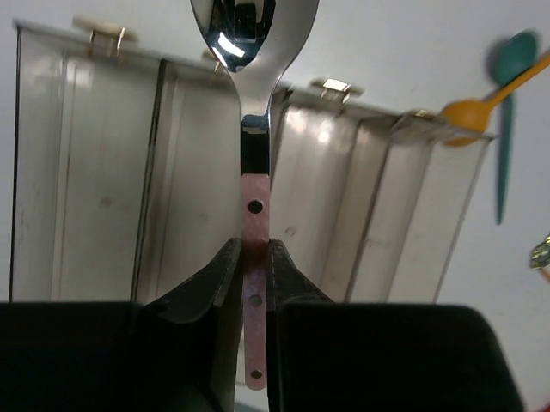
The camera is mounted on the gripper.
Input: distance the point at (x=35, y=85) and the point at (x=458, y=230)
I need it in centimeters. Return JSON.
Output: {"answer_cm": 39.0}
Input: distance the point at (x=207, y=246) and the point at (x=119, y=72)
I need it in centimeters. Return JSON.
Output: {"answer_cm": 15.5}
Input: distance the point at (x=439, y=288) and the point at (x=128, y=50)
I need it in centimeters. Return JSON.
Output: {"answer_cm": 35.9}
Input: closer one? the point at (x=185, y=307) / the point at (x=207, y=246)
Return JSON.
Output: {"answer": "point at (x=185, y=307)"}
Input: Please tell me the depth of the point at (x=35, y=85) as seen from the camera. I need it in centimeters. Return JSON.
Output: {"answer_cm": 24.5}
